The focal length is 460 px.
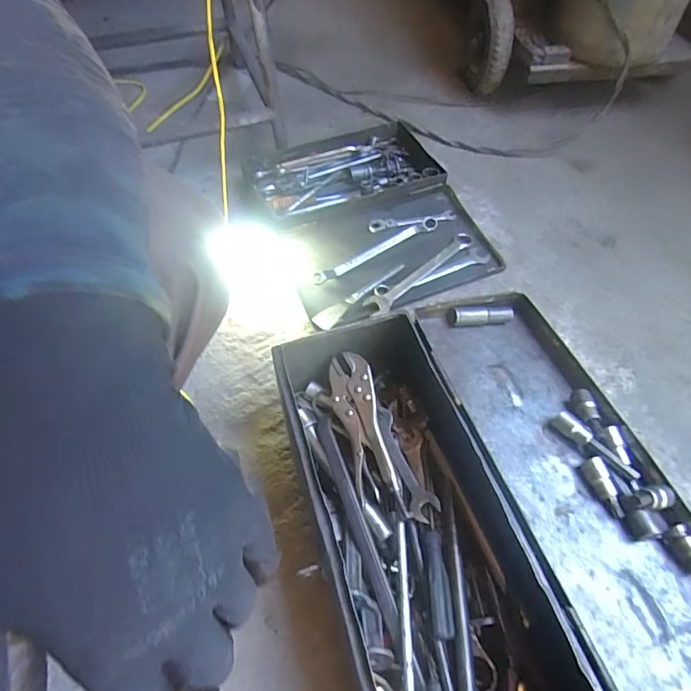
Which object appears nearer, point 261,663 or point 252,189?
point 261,663

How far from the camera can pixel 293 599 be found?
1.576ft

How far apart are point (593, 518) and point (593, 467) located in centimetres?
4.5

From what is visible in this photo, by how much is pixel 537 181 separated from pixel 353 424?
0.637 meters

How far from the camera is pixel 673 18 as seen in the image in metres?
0.792

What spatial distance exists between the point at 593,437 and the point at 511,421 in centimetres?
7.7

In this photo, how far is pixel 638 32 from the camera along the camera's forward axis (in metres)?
0.796

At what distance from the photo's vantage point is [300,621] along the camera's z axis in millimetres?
471

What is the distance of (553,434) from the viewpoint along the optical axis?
0.469 meters

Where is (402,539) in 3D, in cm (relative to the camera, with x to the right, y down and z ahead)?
(5.5, 18.8, 44.4)

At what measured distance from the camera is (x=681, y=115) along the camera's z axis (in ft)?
2.942

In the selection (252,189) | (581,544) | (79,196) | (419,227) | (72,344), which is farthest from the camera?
(252,189)

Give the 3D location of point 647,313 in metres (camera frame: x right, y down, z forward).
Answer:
(0.453, -0.048, 0.683)

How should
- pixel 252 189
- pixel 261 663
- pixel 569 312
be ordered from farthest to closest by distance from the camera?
pixel 252 189 → pixel 569 312 → pixel 261 663

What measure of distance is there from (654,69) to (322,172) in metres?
0.655

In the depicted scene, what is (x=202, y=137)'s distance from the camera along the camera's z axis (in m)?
0.857

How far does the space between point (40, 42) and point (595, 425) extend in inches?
20.16

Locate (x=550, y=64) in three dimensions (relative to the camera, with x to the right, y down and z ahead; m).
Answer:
(0.387, -0.531, 0.860)

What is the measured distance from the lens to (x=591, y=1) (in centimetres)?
79.3

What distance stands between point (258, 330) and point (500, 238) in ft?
1.453

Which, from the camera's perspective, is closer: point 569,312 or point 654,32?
point 569,312

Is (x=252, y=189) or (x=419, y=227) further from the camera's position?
(x=252, y=189)

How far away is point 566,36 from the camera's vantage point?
2.692ft
